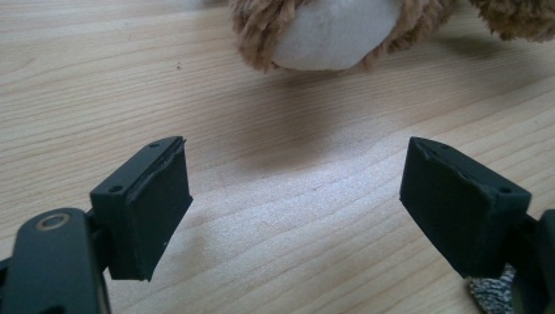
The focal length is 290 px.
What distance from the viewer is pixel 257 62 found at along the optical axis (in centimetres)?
12.3

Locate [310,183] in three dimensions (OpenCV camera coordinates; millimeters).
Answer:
(16, 13, 141)

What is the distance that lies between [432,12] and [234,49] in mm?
120

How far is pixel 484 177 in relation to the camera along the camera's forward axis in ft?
0.237

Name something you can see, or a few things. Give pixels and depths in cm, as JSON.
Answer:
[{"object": "cloth", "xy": [491, 295], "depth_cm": 11.5}]

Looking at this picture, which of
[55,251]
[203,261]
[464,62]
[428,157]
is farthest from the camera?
[464,62]

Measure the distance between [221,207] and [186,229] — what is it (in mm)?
18

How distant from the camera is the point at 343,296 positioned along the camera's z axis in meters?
0.118

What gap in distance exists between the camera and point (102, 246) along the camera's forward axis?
6.5 cm

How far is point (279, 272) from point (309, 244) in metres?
0.018

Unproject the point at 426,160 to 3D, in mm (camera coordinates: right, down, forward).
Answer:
(46, 1, 88)

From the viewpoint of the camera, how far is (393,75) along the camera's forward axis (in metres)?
0.183

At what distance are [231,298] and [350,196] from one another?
0.233 feet

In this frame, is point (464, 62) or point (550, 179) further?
point (464, 62)

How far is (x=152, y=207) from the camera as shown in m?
0.075

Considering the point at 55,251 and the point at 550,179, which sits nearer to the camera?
the point at 55,251

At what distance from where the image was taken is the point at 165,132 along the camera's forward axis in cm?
14.5

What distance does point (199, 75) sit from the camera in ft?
0.543
